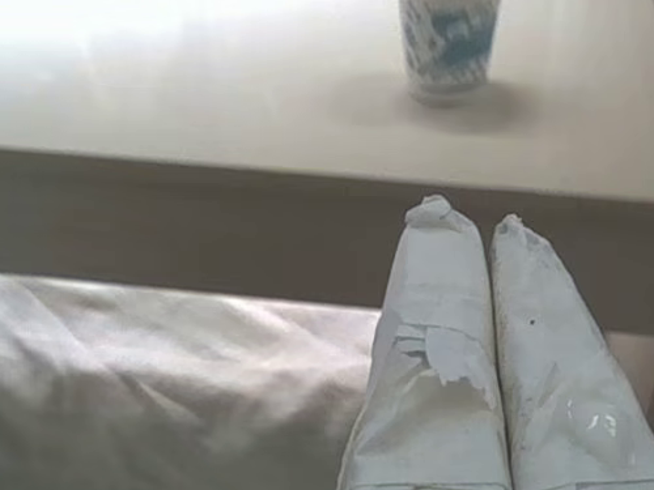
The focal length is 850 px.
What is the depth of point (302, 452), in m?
0.792
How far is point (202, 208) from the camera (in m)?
0.511
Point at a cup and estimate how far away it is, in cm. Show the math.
Location: (449, 8)
Endpoints: (400, 14), (500, 7)
Size in the image = sqrt((500 - 400)**2 + (14 - 7)**2) = 100 px
Real size ~ 6.2 cm
Depth = focal length * real size / size in the image = 850 * 6.2 / 100 = 52.7 cm
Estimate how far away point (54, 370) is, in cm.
82.2
